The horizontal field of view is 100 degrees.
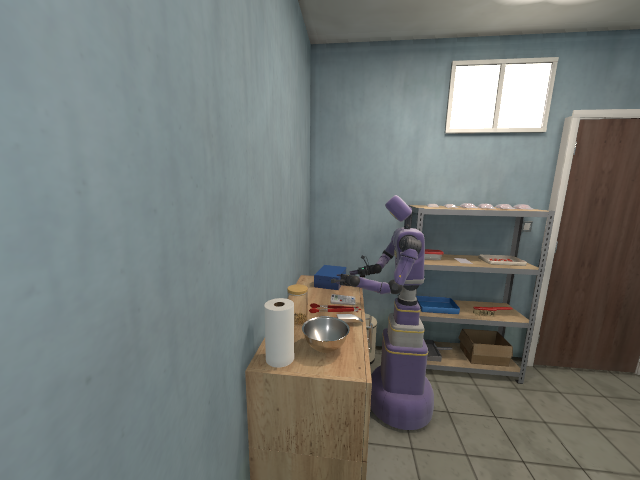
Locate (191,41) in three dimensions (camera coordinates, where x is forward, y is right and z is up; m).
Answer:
(0.597, -0.287, 0.444)

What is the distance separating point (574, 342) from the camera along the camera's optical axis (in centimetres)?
223.1

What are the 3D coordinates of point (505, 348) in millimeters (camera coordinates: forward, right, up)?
(2101, 1458, -853)

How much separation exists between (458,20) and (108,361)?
250.8cm

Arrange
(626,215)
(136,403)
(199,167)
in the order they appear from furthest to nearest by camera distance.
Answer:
(626,215)
(199,167)
(136,403)

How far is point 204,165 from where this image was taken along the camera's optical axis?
2.192 ft

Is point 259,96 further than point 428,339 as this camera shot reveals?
No

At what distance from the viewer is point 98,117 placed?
387mm

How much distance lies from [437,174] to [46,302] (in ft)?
7.760

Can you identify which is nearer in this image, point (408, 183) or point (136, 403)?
point (136, 403)

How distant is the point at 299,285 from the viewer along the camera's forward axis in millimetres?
1346

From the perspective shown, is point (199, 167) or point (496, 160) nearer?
point (199, 167)

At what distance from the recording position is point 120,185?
42.8 cm

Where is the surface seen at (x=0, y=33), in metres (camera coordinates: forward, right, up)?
(0.277, -0.332, 0.214)

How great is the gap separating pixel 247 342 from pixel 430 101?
2168 millimetres

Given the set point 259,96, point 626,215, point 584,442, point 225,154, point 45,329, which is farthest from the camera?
point 626,215

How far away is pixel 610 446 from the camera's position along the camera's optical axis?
1.587 metres

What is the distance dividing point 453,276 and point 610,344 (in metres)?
1.341

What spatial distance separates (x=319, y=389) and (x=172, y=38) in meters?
1.075

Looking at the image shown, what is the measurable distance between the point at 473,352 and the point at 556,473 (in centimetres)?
78.6

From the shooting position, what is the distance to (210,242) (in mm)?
710

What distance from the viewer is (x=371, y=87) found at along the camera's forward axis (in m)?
2.135

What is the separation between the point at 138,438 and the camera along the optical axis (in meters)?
0.485
